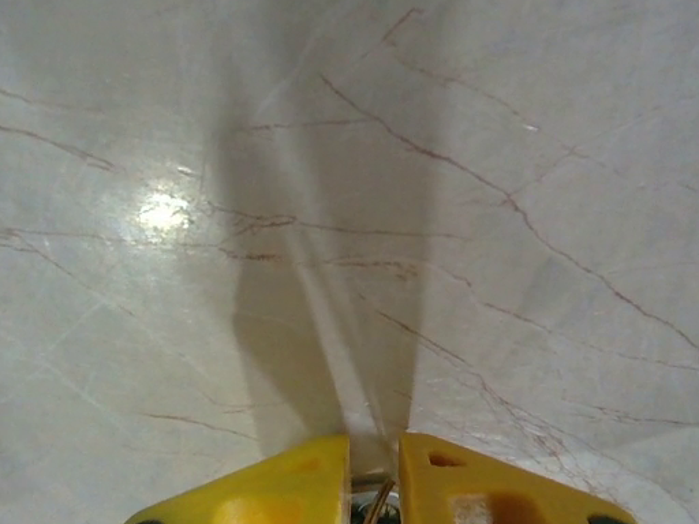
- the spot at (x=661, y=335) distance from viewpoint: 8 centimeters.
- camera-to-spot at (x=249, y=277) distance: 7 centimeters.
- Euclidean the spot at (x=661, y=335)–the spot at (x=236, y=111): 7 centimeters.
